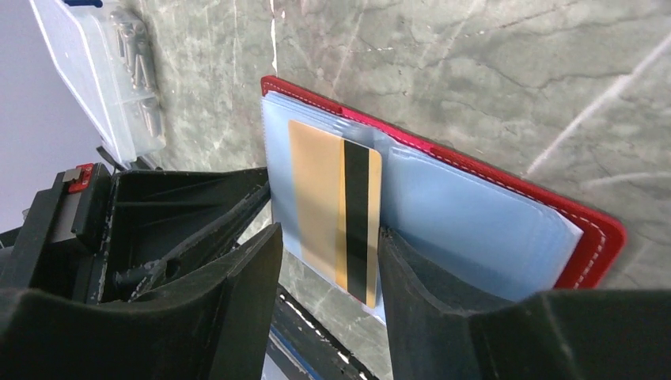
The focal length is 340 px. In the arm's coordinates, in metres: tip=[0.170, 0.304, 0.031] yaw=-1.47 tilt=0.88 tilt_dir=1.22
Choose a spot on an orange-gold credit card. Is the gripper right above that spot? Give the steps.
Orange-gold credit card: at (336, 166)
Going straight down, the gripper lands at: (345, 222)
Gap right in the image: about -0.004 m
Gap up in the image: about 0.027 m
Image right, in the arm's axes = (cos(yaw), sin(yaw)) = (cos(-1.47), sin(-1.47)) = (0.101, -0.995)
Image up, in the arm's axes = (-sin(yaw), cos(yaw)) = (0.995, 0.101)
Move = gap right * image right + gap up * image up = -0.004 * (0.101, -0.995) + 0.027 * (0.995, 0.101) = (0.026, 0.007) m
Target = tip + move = (0.170, 0.304) + (0.026, 0.007) = (0.196, 0.311) m
Distance to move = sqrt(0.026^2 + 0.007^2) = 0.027 m
Lined up (within 0.02 m)? 0.027 >= 0.02, so no
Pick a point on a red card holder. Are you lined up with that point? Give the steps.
Red card holder: at (604, 233)
Going straight down, the gripper lands at: (345, 222)
Gap right in the image: about 0.087 m
Gap up in the image: about 0.035 m, after correcting for the viewing angle (in raw pixels, the point is below the landing spot)
Image right, in the arm's axes = (cos(yaw), sin(yaw)) = (cos(-1.47), sin(-1.47)) = (0.101, -0.995)
Image up, in the arm's axes = (-sin(yaw), cos(yaw)) = (0.995, 0.101)
Move = gap right * image right + gap up * image up = 0.087 * (0.101, -0.995) + 0.035 * (0.995, 0.101) = (0.044, -0.083) m
Target = tip + move = (0.170, 0.304) + (0.044, -0.083) = (0.214, 0.221) m
Distance to move = sqrt(0.044^2 + (-0.083)^2) = 0.094 m
Lined up (within 0.02 m)? 0.094 >= 0.02, so no
